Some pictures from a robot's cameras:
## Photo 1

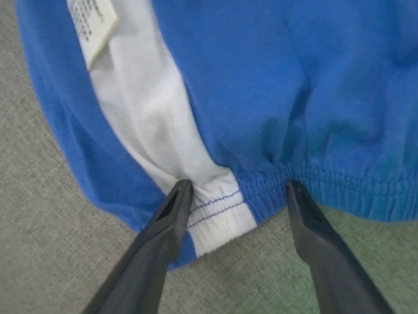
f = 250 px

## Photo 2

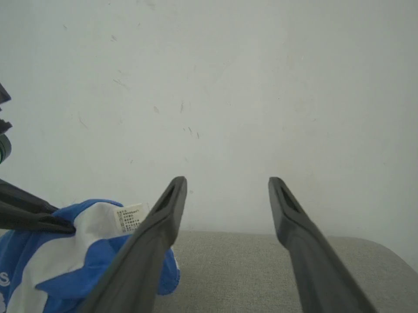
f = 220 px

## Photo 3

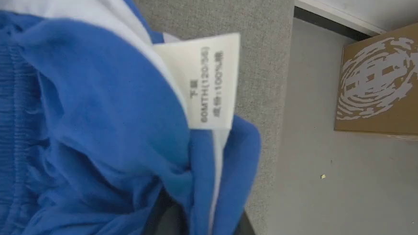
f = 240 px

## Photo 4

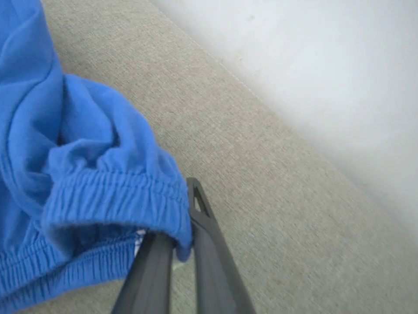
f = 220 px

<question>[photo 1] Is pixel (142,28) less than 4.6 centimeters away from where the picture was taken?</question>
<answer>No.</answer>
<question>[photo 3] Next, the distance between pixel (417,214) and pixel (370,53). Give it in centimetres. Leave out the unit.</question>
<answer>59.1</answer>
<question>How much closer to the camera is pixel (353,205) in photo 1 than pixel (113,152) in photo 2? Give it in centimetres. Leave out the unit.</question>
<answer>48.1</answer>
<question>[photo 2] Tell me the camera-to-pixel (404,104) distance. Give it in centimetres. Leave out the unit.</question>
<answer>41.2</answer>
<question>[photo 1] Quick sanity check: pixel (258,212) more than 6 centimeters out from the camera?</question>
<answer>Yes.</answer>
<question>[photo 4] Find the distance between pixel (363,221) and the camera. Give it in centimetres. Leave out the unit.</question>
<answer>25.3</answer>
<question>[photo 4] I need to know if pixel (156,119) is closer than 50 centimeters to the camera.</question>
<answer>Yes.</answer>
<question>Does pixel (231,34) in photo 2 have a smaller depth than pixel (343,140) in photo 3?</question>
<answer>Yes.</answer>
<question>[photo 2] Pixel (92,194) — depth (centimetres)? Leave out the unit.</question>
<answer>61.9</answer>
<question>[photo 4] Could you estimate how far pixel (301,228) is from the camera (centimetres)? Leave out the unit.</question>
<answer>21.7</answer>
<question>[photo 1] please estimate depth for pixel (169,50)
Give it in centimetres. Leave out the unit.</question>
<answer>9.0</answer>
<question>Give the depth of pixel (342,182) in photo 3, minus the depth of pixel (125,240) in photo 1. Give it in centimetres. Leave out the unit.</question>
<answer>57.4</answer>
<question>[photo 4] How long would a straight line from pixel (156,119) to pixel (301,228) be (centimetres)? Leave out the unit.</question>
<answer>17.5</answer>
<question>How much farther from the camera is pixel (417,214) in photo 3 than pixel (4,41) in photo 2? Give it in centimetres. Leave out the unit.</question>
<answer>24.7</answer>
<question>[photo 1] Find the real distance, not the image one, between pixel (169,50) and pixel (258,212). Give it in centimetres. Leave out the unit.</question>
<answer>6.8</answer>
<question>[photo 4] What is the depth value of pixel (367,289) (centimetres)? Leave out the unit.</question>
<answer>22.1</answer>
